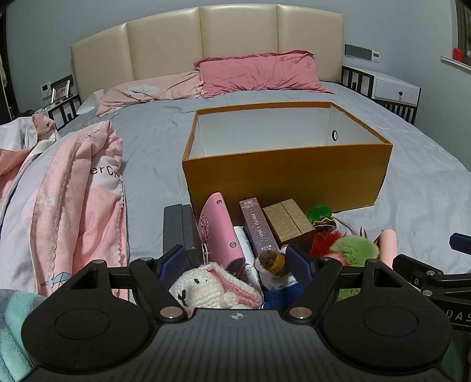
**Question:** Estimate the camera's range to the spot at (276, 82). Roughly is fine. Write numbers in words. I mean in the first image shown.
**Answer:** forty-one inches

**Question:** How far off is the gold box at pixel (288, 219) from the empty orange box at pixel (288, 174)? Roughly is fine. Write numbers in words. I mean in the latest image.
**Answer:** two inches

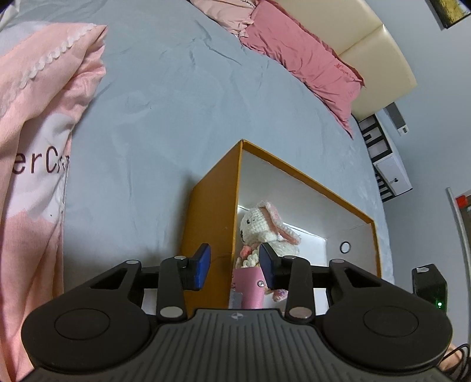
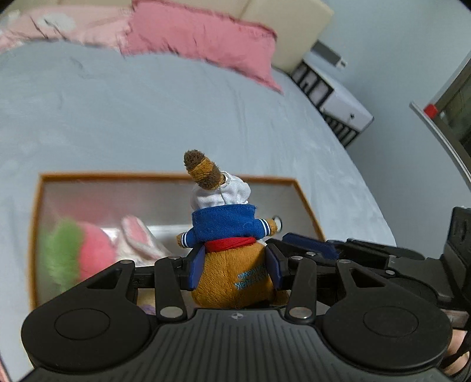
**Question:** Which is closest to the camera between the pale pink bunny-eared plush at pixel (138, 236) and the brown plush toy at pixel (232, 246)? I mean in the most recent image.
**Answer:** the brown plush toy

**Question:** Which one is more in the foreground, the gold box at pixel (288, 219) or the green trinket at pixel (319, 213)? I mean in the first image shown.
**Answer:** the gold box

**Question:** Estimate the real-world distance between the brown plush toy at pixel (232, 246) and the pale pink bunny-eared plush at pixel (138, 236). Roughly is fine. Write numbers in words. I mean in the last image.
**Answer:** five inches

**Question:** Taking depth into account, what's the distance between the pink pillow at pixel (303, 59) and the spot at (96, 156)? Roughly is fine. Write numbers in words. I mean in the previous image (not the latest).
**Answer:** thirty-five inches

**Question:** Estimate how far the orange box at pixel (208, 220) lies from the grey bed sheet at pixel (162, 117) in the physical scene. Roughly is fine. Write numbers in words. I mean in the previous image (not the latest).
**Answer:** eight inches

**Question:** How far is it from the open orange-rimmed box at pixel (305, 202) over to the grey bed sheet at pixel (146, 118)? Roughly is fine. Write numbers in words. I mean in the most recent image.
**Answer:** fourteen inches

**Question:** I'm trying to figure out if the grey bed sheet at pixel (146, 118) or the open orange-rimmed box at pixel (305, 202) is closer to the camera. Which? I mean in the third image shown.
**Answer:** the open orange-rimmed box

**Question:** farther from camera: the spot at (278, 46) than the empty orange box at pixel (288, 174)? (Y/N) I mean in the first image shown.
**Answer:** Y

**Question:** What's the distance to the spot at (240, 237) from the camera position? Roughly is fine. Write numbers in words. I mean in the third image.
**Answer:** five inches

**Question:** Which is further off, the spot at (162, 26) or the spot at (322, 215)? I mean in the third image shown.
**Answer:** the spot at (162, 26)

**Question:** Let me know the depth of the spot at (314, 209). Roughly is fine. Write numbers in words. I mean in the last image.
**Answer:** nineteen inches

